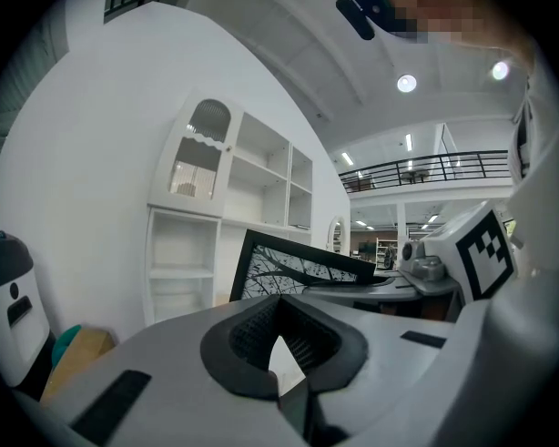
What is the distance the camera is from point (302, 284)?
0.14 metres

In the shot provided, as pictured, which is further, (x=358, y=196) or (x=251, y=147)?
(x=358, y=196)

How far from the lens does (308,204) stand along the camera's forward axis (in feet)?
3.47

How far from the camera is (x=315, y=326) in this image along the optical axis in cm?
6.5

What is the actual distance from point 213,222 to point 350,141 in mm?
3067

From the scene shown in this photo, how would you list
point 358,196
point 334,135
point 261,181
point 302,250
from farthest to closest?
point 358,196
point 334,135
point 261,181
point 302,250

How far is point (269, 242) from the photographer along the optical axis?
0.16 metres

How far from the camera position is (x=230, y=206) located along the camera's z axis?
853 millimetres

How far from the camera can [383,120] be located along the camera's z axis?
68.27 inches

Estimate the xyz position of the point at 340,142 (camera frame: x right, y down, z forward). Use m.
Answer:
(1.287, -1.711, 2.519)

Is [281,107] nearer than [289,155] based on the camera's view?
No

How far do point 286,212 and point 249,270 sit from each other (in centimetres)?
70.6

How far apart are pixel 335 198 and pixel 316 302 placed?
1.97 meters

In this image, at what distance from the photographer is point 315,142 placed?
1.55 meters

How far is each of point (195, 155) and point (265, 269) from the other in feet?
1.92

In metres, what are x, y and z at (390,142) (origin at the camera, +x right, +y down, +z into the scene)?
(2.281, -1.692, 2.154)

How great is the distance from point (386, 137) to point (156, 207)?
3.47 meters

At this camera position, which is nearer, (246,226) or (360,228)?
(246,226)

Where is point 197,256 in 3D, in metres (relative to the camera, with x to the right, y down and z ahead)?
(-0.463, 0.183, 0.692)

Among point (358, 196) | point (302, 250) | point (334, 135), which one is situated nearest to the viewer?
point (302, 250)

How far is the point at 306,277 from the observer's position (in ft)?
0.45

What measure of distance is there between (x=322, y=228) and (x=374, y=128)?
228.2 cm

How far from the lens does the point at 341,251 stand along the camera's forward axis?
205.2 cm
